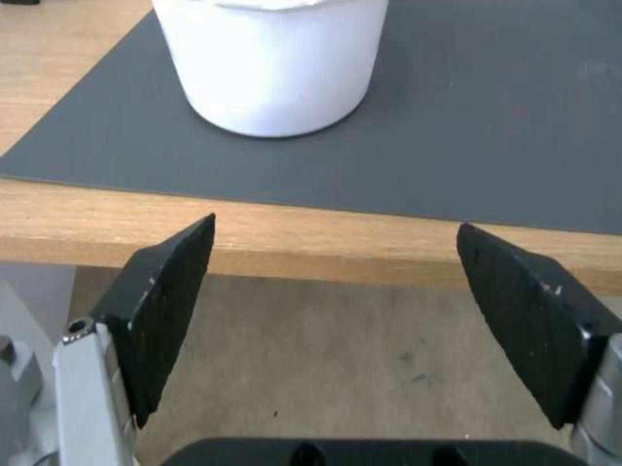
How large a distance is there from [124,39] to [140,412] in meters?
0.425

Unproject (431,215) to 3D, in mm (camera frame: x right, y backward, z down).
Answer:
(92, -234, -11)

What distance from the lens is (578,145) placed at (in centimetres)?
28.9

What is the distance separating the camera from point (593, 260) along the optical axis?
0.712 ft

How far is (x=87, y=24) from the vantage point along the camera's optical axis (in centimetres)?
42.9

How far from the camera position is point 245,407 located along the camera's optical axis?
0.899 metres

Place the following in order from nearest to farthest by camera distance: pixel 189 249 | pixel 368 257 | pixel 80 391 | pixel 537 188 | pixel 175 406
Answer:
pixel 80 391, pixel 189 249, pixel 368 257, pixel 537 188, pixel 175 406

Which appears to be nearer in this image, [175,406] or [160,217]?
[160,217]

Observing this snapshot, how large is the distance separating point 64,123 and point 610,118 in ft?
1.764

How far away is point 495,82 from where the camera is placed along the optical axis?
0.353 meters

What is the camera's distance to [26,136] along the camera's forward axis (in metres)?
0.278

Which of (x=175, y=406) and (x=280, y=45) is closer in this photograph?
(x=280, y=45)

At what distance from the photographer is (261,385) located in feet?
3.077

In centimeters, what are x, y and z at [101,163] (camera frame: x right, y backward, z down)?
(-17.1, -25.8, -4.4)

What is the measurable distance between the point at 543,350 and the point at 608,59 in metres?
0.474

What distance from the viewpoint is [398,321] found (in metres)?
1.048

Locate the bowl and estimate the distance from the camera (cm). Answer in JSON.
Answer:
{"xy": [278, 58], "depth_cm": 22.3}

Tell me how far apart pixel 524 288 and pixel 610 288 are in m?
0.203
